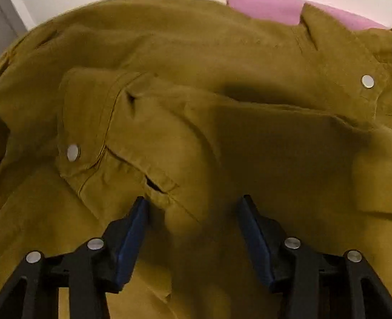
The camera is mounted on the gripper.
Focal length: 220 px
3D dist the surface at <293, 46> to the shirt located at <262, 137> (inches): 4.4
the shirt located at <262, 137> depth (inches): 4.6
the surface at <290, 217> depth estimate (inches): 4.3
larger camera distance the surface at <293, 46> or the surface at <377, 86>: surface at <293, 46>
camera range to the surface at <132, 177> (inches): 5.1
lens-to-surface at <233, 1> distance (inches): 9.1
camera-to-surface at <176, 37> distance (inches): 6.3
the surface at <139, 312> z distance from camera (inches): 4.2
